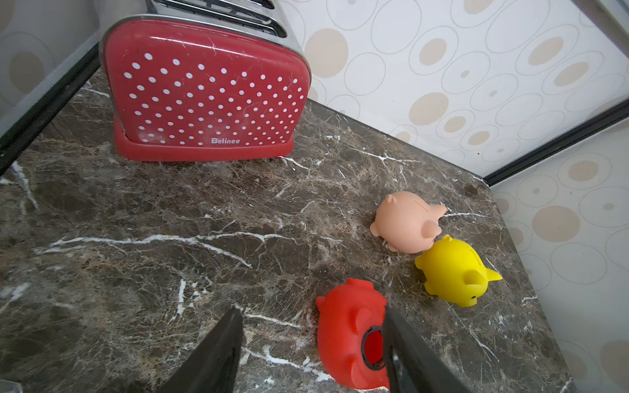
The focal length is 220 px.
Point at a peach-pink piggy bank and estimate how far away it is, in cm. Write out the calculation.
Position in the image: (407, 218)
Opposite edges: (396, 251), (418, 196)
Span in the image = sqrt((418 - 396)**2 + (251 - 196)**2) = 59 px
Actual span ~ 10.7 cm
Distance from the camera = focal length * actual span / span in the image = 220 * 10.7 / 59 = 39.9 cm
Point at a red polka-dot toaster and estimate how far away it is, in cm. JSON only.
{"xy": [208, 71], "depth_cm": 25.1}
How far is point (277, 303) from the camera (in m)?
0.326
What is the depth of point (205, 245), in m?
0.319
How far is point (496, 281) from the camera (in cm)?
56.9
